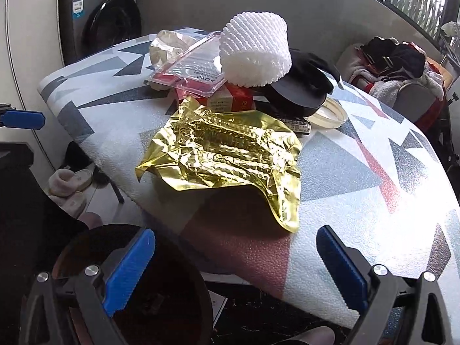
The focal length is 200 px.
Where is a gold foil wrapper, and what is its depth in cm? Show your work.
Location: (202, 149)
Edges: (158, 131), (300, 180)
Size in the image = √((300 - 158)² + (180 - 131)²) = 150 px
Actual size ≈ 12.9 cm
Distance = focal length × actual size / size in the image = 200 × 12.9 / 150 = 17.2 cm
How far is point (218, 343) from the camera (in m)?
0.412
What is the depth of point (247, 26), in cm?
17.7
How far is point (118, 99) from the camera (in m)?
0.230
